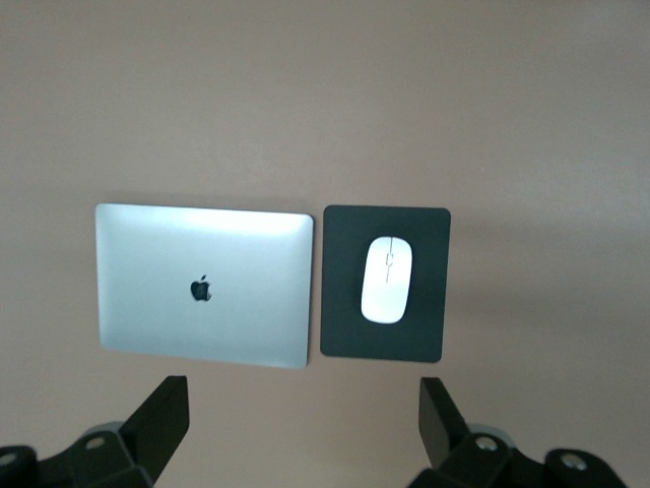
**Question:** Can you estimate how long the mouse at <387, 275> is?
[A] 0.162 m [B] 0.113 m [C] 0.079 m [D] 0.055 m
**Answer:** B

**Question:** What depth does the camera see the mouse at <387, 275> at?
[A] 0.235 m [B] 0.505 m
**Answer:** B

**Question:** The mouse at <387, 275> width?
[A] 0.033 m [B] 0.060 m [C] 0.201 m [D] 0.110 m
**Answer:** B

